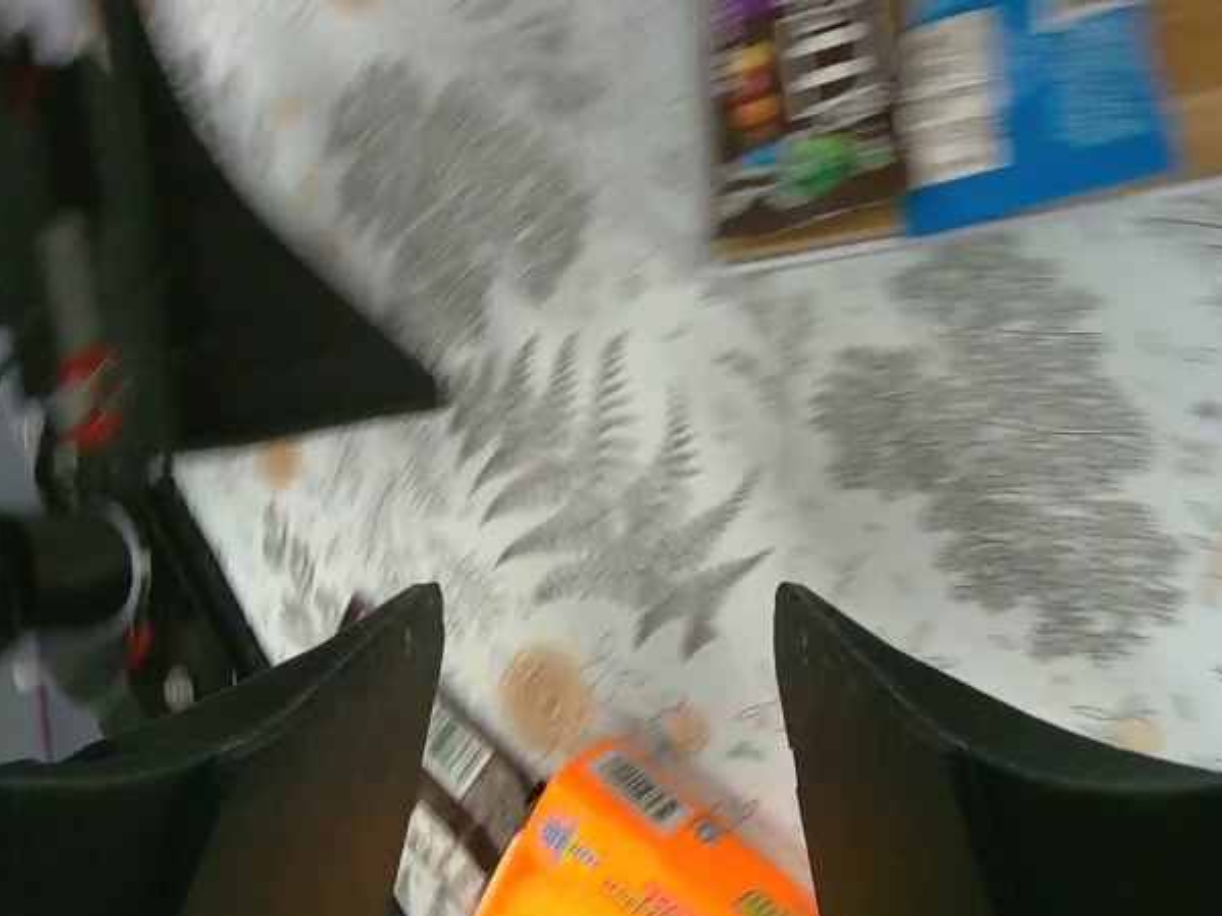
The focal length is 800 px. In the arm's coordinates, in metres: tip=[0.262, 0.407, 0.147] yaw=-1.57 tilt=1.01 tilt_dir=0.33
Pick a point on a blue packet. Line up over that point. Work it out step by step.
Blue packet: pixel (1031, 107)
Where the gripper would land: (792, 575)
Error right in the picture: about 0.075 m
Error up in the picture: about 0.128 m
Picture right, in the arm's axes = (cos(yaw), sin(yaw)) = (cos(-1.57), sin(-1.57)) = (0.001, -1.000)
Picture up, in the arm's axes = (-sin(yaw), cos(yaw)) = (1.000, 0.001)
Move = error right * picture right + error up * picture up = 0.075 * (0.001, -1.000) + 0.128 * (1.000, 0.001) = (0.128, -0.075) m
Target = tip + move = (0.262, 0.407) + (0.128, -0.075) = (0.390, 0.332) m
Distance to move = sqrt(0.128^2 + (-0.075)^2) = 0.148 m
Already lined up (within 0.02 m)? 0.148 >= 0.02, so no
